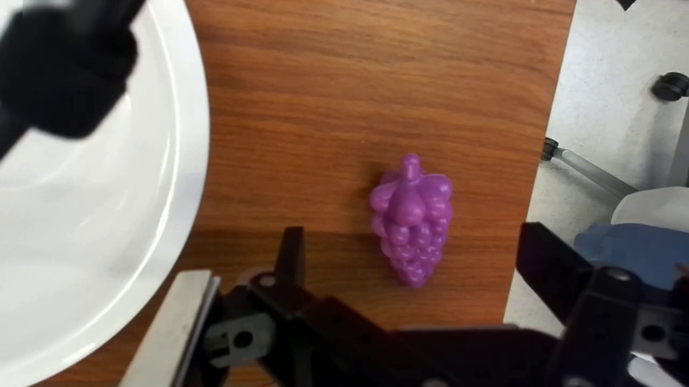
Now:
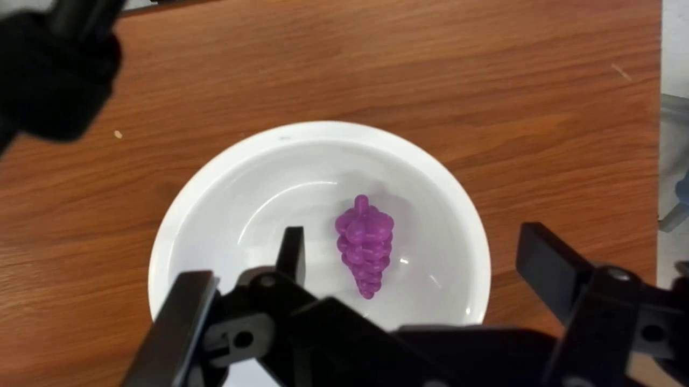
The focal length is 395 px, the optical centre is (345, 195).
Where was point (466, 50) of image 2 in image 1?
out of view
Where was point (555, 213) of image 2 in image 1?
[392, 150]
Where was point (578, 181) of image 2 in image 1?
[434, 112]
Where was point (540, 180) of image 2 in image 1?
[381, 92]
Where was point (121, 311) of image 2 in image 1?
out of view
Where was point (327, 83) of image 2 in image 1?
out of view
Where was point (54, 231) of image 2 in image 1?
out of view
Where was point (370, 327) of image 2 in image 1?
on the gripper
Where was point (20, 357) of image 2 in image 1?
out of view
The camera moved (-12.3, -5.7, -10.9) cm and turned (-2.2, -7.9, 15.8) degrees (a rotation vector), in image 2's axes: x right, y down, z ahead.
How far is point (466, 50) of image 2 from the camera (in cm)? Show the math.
Match in image 1: out of view, so can't triangulate
Depth by eye ≈ 28.2 cm
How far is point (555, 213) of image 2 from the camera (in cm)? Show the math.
Match in image 1: (392, 150)
Lens distortion: small
With the camera's turn undone = (392, 150) rotated by (2.2, 7.9, -15.8) degrees = (431, 114)
Shift in x = 431 - 555 = -124 px
Pixels from centre = 431 - 345 = 86 px
Depth = (focal length × move right - pixels from centre × move ahead) / shift = (395 × (-12.3) - 86 × (-10.9)) / (-124) = (-4858.5 - (-937.4)) / (-124) = -3921.1 / (-124) = 31.6 cm
